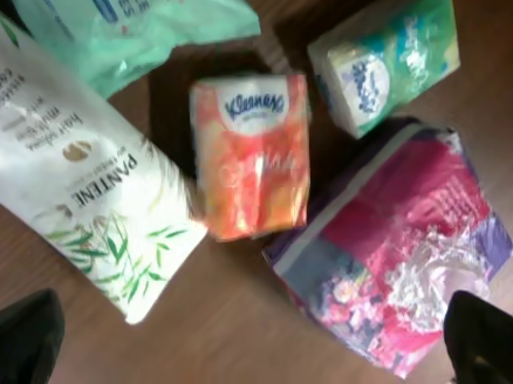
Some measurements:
From the camera, how far is the green wipes pack at (123,9)?
The z-distance from the camera to the green wipes pack at (123,9) is 0.132 m.
Where in the image can you see the orange Kleenex pack?
(252,155)
teleop here, will the small teal tissue pack at (383,59) fit between the pads at 0.13 m open? Reply YES or NO.
YES
